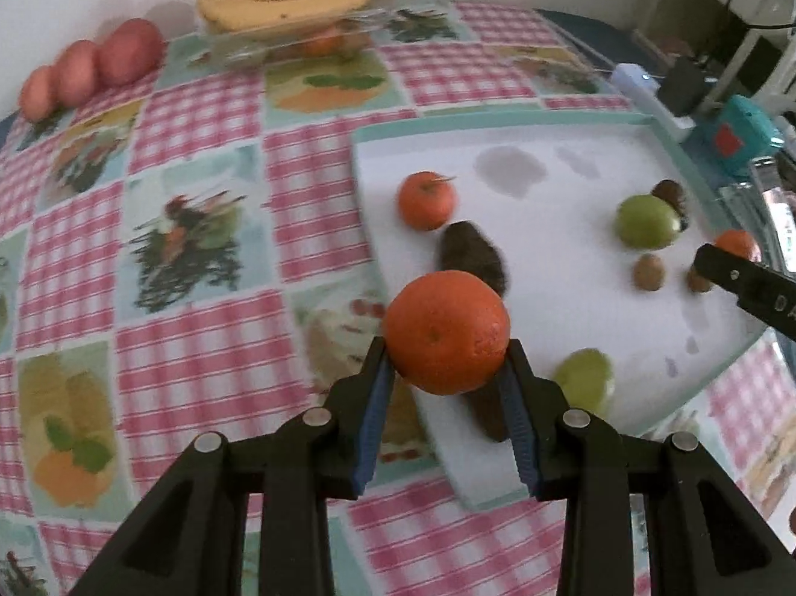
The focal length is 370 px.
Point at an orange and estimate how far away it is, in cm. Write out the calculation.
Pixel: (446, 325)
Opposite edges: (405, 379), (489, 287)
Size in the image = sqrt((489 - 405)^2 + (379 - 287)^2) = 125 px
True size: about 3.6 cm
Depth = focal length * true size / size in the image = 370 * 3.6 / 125 = 10.7 cm
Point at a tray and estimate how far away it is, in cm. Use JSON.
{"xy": [550, 186], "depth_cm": 26.5}
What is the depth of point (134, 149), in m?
0.220
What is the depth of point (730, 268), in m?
0.136
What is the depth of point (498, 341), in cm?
10.0
